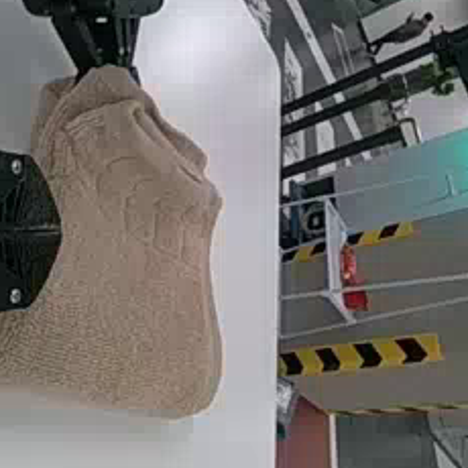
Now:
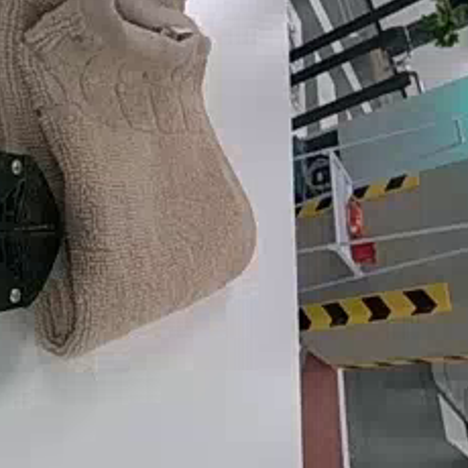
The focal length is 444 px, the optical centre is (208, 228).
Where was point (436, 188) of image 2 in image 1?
[429, 238]
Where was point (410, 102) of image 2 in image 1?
[407, 153]
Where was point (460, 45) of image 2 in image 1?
[457, 95]
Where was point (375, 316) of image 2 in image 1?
[367, 363]
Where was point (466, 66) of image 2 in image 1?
[465, 116]
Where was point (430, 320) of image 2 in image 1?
[421, 369]
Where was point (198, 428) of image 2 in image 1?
out of view
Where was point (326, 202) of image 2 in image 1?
[321, 247]
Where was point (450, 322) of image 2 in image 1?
[442, 372]
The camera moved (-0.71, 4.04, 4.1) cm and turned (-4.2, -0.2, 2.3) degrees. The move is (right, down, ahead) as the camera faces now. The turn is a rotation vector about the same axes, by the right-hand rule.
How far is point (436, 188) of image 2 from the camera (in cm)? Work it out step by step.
Match in image 1: (429, 238)
Lens distortion: small
Without the rotation = (429, 238) rotated by (4.2, 0.2, -2.3) degrees = (431, 196)
Shift in y = 196 − 188 = 8 px, too small to triangulate
Depth by eye ≈ 209.3 cm
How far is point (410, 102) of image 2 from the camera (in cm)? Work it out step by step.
Match in image 1: (407, 153)
Lens distortion: small
Without the rotation = (407, 153) rotated by (4.2, 0.2, -2.3) degrees = (408, 111)
Shift in y = 111 − 102 = 9 px, too small to triangulate
Depth by eye ≈ 247.0 cm
